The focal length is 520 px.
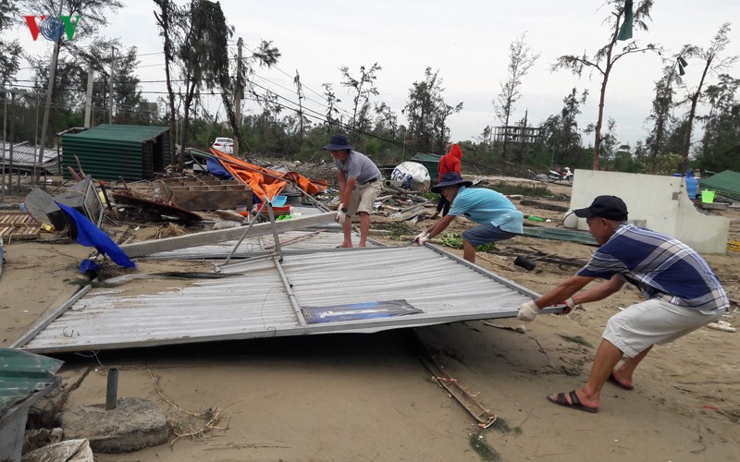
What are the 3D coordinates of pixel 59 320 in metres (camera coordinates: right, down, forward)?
(-2.28, 0.66, 3.83)

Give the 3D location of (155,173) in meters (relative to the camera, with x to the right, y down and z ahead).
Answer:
(-7.00, -1.89, 17.03)

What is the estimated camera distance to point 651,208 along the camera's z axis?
1067 cm

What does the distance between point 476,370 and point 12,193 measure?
12.6 m

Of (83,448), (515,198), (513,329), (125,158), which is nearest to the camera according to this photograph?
(83,448)

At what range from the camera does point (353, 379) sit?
11.5 feet

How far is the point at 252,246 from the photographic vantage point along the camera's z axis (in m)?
7.43

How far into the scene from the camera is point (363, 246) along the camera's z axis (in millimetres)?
6938

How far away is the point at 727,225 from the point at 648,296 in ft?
28.4

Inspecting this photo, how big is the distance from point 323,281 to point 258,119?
36176mm

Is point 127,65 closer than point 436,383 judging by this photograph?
No

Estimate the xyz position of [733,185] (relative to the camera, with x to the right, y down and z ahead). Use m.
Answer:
(16.78, -2.12, 24.08)

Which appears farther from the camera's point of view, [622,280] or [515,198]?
[515,198]

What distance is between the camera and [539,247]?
1025 centimetres

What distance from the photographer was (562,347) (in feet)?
14.8

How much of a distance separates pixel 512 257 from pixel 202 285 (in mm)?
5766

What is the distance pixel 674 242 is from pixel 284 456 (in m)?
2.55

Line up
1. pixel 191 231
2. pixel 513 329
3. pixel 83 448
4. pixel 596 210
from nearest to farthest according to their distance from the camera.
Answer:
pixel 83 448 → pixel 596 210 → pixel 513 329 → pixel 191 231

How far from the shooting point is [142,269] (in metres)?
5.79

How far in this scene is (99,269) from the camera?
532 centimetres

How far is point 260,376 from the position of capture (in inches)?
134

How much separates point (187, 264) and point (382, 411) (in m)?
3.92
